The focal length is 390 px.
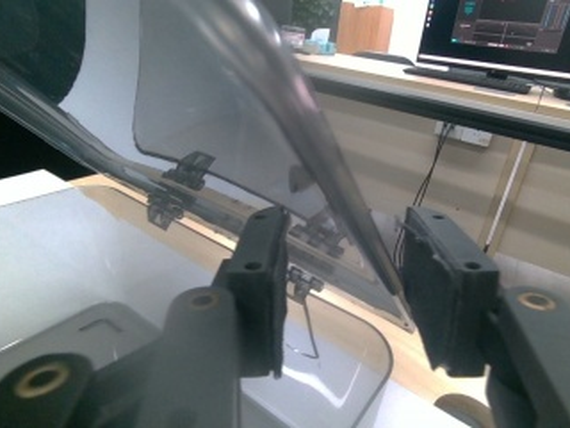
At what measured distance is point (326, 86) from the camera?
1.043 meters

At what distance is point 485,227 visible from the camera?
4.130 feet

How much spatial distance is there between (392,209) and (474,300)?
1.400 metres

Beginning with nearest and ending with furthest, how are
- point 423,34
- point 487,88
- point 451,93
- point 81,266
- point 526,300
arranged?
point 526,300 → point 81,266 → point 451,93 → point 487,88 → point 423,34

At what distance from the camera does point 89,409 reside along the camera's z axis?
56 millimetres

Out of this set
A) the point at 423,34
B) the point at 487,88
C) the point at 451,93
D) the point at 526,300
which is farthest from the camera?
the point at 423,34

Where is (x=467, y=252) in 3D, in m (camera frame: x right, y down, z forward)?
(0.038, 0.008, 0.078)

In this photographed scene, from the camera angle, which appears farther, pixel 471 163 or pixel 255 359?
pixel 471 163

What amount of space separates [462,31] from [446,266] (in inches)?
64.64

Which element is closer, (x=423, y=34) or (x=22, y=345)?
(x=22, y=345)

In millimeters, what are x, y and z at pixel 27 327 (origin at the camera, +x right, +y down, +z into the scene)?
(-175, 77, 274)

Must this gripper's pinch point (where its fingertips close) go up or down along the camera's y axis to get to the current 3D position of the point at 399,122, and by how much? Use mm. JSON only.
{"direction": "up", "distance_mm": 321}

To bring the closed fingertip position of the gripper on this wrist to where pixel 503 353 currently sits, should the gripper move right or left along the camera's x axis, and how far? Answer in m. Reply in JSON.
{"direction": "right", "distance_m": 0.023}

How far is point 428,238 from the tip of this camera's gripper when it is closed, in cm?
3.0

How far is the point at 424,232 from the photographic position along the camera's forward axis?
0.291ft

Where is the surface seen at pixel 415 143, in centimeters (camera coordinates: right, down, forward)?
(44.6, -23.9, 128.2)

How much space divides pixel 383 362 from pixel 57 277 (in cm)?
23.1

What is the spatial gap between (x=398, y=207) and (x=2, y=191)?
1.201 meters

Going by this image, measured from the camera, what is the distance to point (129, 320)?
296 mm

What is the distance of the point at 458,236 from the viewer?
0.281 ft

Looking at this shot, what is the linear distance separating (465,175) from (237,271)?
1.305m

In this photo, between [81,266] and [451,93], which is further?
[451,93]

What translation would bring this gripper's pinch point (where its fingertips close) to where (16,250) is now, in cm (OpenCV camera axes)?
(-18.1, 1.4, 13.6)

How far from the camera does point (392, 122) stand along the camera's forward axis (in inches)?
51.60

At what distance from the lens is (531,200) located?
45.43 inches

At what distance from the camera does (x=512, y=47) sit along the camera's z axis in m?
1.324

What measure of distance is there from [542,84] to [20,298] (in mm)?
1580
